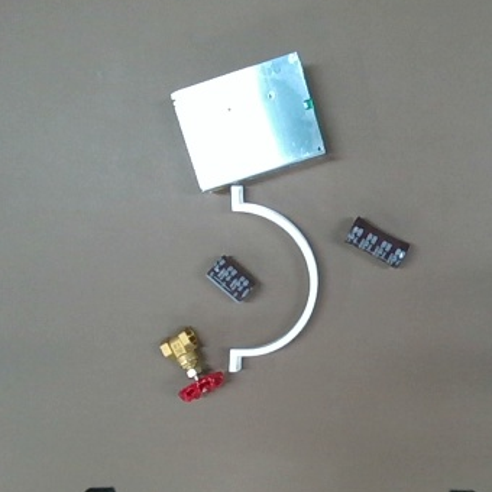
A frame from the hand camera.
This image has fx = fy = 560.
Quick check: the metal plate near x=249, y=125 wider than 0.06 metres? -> yes
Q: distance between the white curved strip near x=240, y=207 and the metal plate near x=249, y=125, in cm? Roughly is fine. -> Around 8 centimetres.
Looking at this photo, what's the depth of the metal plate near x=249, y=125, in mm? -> Depth: 545 millimetres.
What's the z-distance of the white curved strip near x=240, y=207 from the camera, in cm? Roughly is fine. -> It's roughly 57 centimetres from the lens.
